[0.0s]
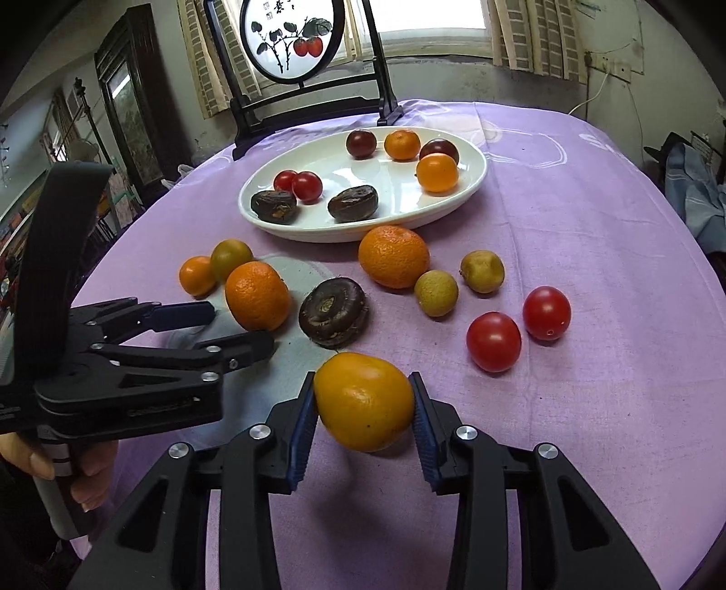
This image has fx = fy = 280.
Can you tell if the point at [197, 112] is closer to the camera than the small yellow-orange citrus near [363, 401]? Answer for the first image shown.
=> no
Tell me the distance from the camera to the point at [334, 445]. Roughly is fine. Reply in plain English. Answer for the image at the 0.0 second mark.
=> I'd estimate 12 cm.
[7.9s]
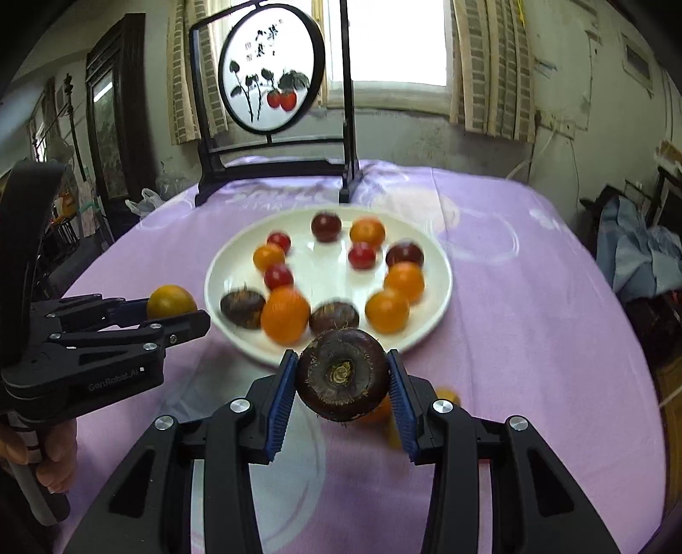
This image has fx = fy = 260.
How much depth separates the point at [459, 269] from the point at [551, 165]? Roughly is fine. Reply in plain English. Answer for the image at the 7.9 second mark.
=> By about 47 cm.
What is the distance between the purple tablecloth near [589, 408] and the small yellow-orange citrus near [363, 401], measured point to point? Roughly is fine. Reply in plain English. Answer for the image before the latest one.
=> It comes to 12 cm.
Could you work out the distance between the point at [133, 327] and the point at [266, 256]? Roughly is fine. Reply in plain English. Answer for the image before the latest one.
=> 13 cm
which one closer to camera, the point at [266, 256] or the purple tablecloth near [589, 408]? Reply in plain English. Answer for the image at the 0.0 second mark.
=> I'd say the purple tablecloth near [589, 408].
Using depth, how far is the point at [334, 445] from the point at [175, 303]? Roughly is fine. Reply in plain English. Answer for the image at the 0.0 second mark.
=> Looks like 20 cm.
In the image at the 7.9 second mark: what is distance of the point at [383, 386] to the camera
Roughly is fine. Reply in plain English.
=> About 10 cm.
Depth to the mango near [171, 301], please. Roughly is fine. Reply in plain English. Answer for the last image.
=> Around 15 cm.
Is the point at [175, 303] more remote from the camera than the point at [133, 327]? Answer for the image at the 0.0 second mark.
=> yes
